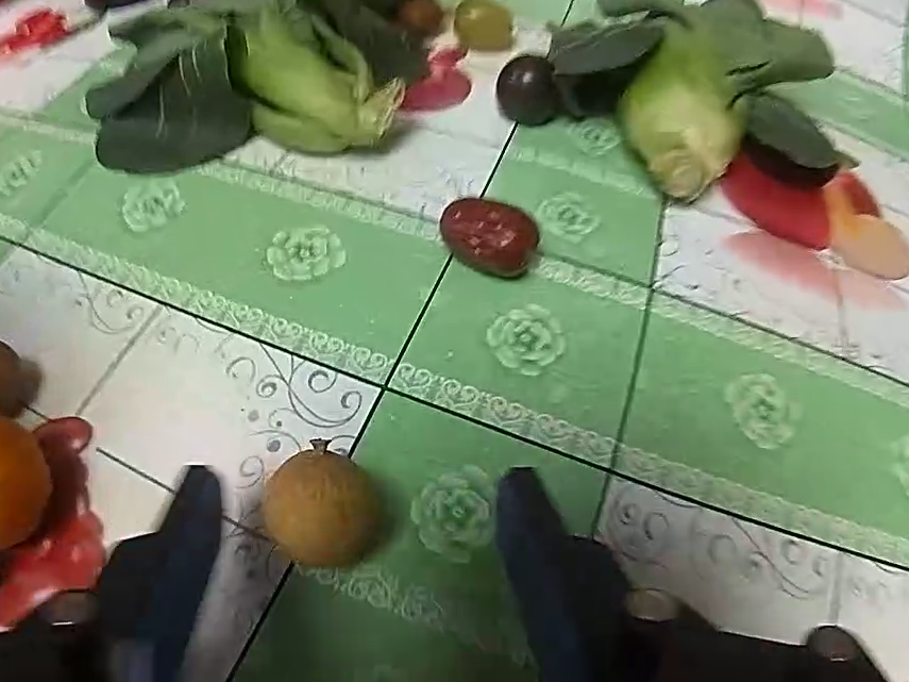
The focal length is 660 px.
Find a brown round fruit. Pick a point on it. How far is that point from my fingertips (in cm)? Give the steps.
Where the fingertips would meet: pixel (363, 492), depth ≈ 12.9 cm
Brown round fruit: pixel (319, 499), depth ≈ 12.0 cm
Forward = object depth - fingertip depth = 12.0 - 12.9 = -0.9 cm
Right of the fingertips ≈ -0.8 cm
Down from the fingertips ≈ -0.1 cm
Total distance = √(forward² + right² + down²) = √((-0.9)² + (-0.8)² + (-0.1)²) = 1.2 cm
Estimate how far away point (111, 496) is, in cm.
14.3
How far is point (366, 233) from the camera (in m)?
0.194
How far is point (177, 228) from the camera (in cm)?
19.9
